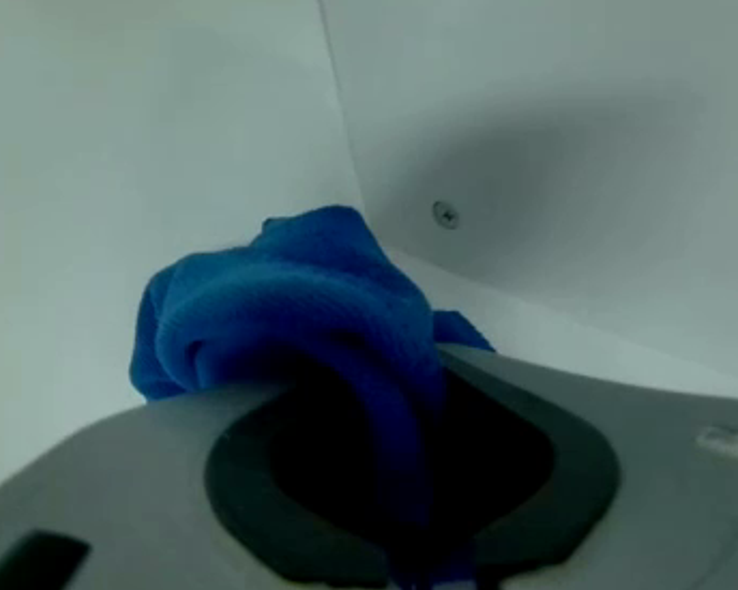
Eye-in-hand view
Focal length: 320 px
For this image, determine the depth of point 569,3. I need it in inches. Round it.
2 inches.
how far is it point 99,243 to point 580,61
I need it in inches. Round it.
7 inches.
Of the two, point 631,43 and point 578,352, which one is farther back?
Point 578,352.
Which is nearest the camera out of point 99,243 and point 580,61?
Point 580,61.
